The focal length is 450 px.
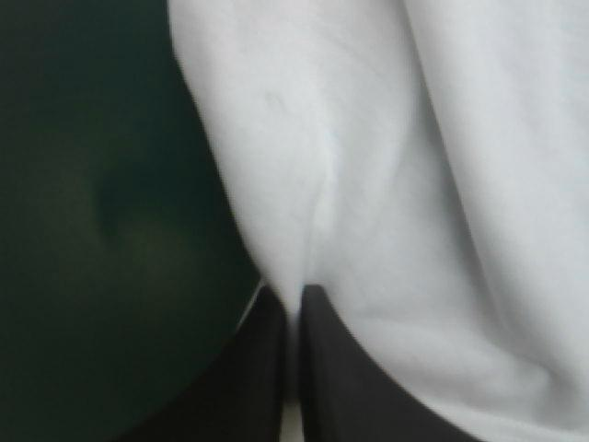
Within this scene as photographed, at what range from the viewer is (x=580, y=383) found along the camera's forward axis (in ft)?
0.431

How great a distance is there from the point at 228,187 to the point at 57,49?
0.163 ft

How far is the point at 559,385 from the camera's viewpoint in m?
0.134

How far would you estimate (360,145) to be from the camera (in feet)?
0.375

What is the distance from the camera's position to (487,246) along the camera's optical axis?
12.0cm

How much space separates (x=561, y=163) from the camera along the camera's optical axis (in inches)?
4.64

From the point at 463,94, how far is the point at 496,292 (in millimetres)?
55

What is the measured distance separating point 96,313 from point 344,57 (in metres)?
0.095

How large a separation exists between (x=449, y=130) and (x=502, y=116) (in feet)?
0.043

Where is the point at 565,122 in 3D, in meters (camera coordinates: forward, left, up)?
(0.115, -0.068, 0.019)

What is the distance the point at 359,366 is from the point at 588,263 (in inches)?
3.33

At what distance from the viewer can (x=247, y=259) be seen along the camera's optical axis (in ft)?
0.400

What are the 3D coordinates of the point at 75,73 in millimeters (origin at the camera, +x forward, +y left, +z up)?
(106, 50, 29)

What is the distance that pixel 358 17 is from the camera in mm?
106

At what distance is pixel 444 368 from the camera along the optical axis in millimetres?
129

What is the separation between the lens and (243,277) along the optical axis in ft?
0.407

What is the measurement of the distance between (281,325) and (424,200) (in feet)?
0.168

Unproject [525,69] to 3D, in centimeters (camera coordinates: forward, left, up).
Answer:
(11.0, -5.6, 3.1)
